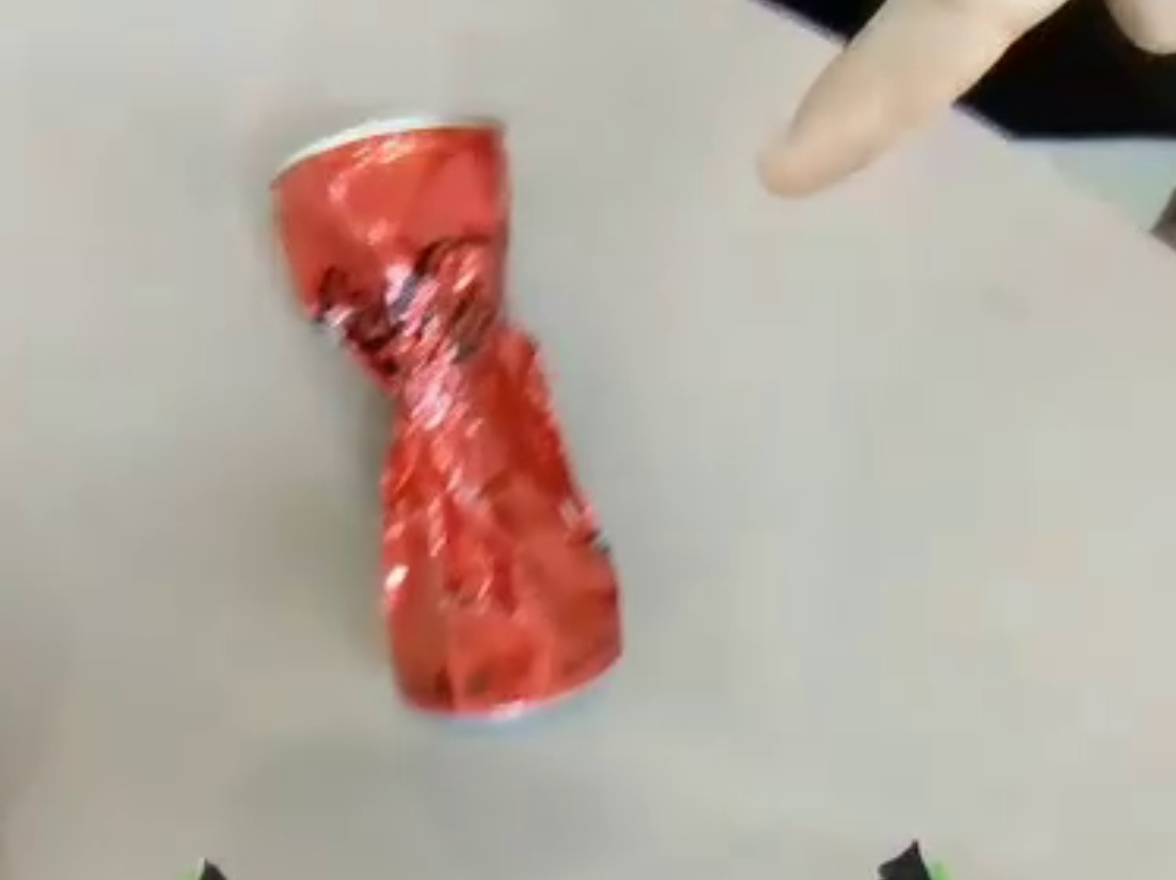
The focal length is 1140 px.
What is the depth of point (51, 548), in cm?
25.7
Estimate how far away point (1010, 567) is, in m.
0.314
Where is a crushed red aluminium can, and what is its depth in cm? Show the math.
Location: (391, 212)
Edges: (375, 127), (526, 708)
Size in pixels = √((526 - 375)² + (708 - 127)²) = 600 px
Real size ≈ 11.9 cm
Distance = focal length × real size / size in pixels = 1140 × 11.9 / 600 = 22.6 cm
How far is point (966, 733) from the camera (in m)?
0.323
